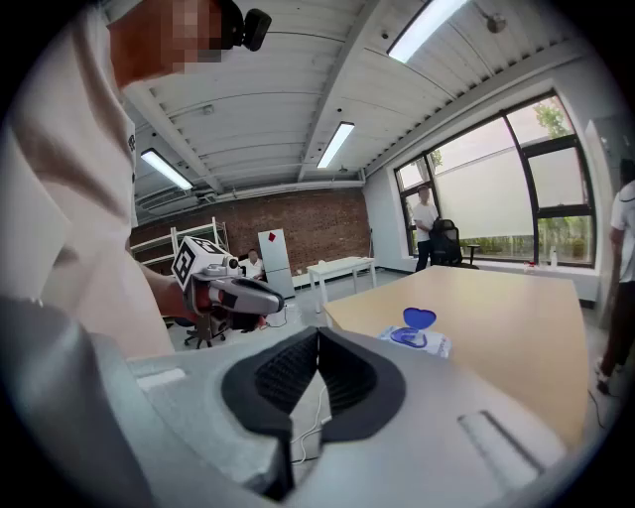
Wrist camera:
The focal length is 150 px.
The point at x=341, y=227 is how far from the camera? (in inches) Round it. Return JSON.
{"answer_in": 165}
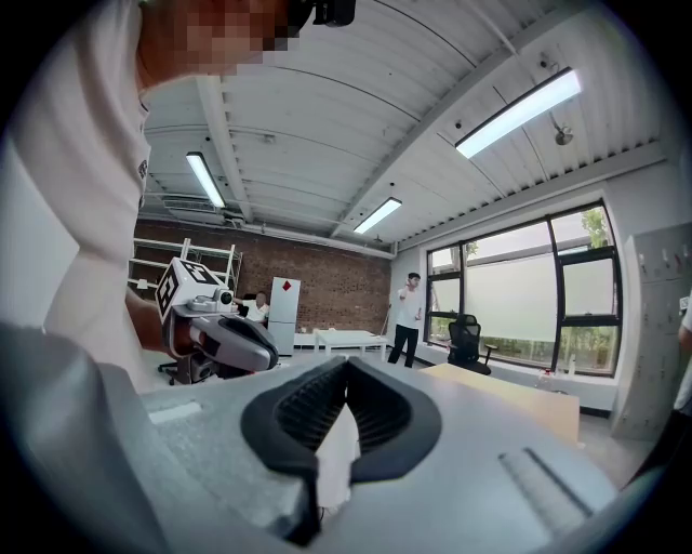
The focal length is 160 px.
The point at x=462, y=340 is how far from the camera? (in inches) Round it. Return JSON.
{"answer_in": 81}
